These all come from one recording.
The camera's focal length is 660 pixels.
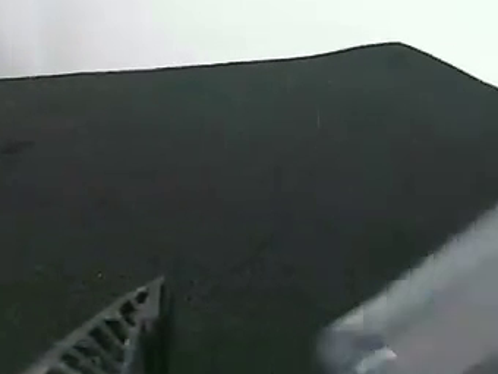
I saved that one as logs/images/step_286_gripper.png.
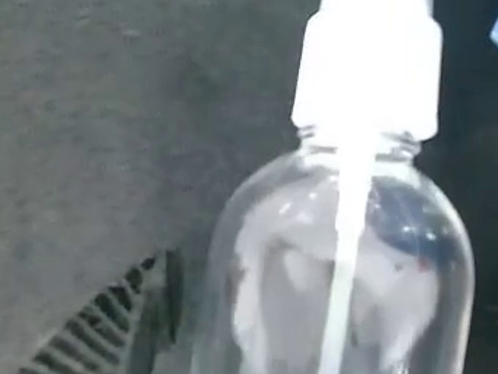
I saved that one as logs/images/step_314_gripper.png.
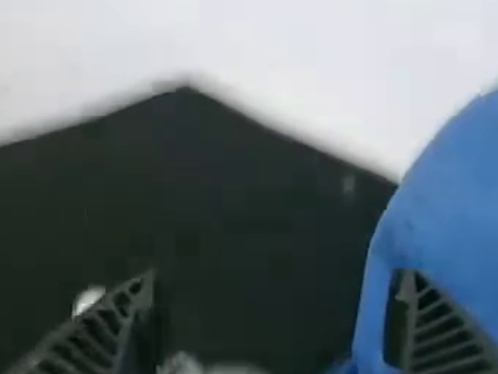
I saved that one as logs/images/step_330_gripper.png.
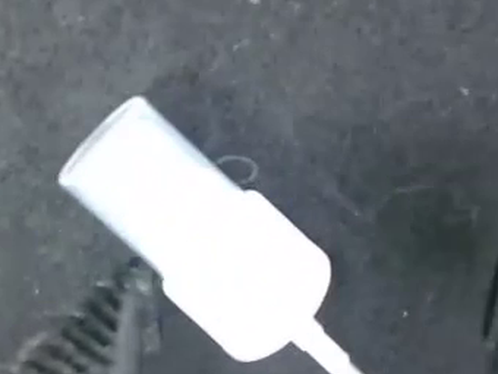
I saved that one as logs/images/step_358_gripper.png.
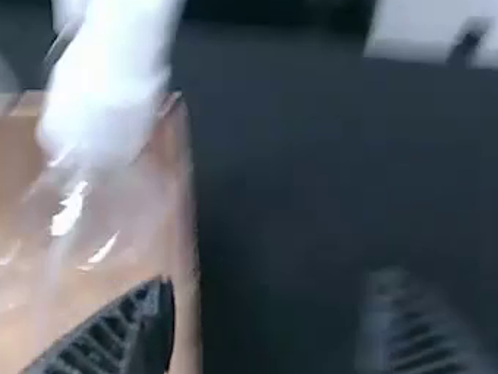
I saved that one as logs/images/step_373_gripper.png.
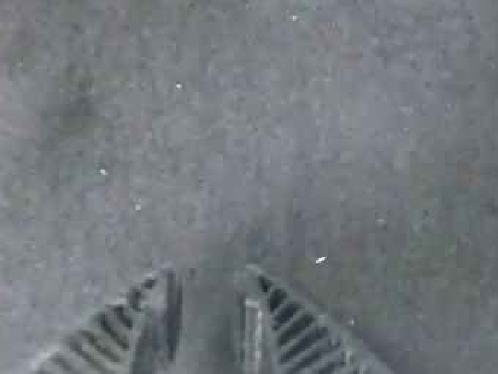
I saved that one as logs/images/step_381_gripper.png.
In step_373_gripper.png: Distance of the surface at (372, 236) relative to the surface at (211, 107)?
Around 0.118 metres, point to point.
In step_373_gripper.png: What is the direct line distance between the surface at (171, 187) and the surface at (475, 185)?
roughly 0.155 metres
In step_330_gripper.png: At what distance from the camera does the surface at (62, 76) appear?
Close to 0.674 metres.
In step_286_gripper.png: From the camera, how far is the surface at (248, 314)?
0.198 metres, roughly.
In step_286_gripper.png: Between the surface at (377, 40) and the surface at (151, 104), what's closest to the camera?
The nearer one is the surface at (151, 104).
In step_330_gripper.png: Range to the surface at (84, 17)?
0.606 metres or so.
